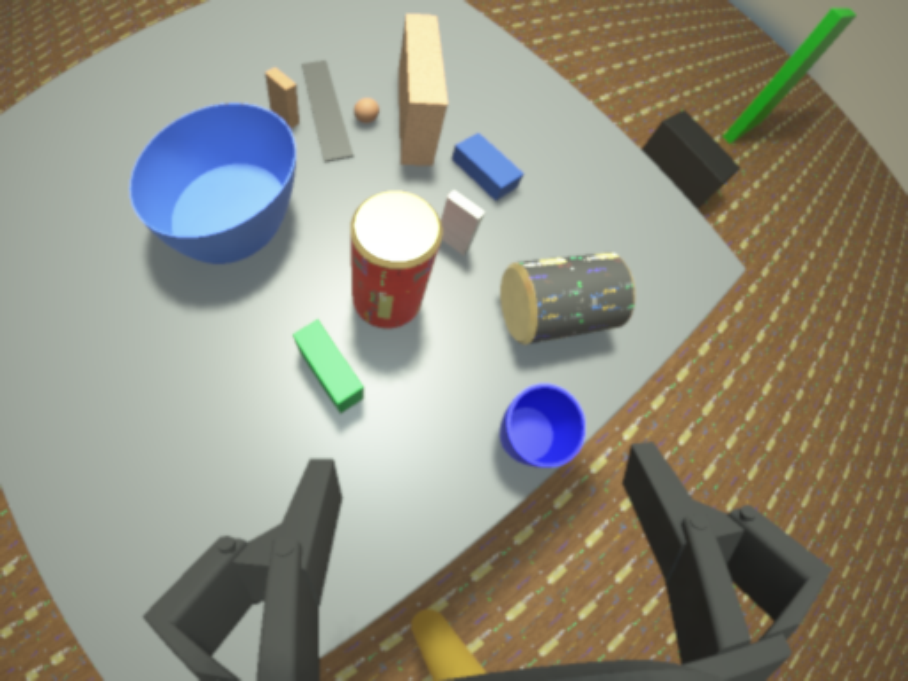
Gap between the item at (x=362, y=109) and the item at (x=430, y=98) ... 1 inch
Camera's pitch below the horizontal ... 67°
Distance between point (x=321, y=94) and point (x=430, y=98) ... 7 inches
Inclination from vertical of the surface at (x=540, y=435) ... 90°
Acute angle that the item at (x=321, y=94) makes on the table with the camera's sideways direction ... 71°
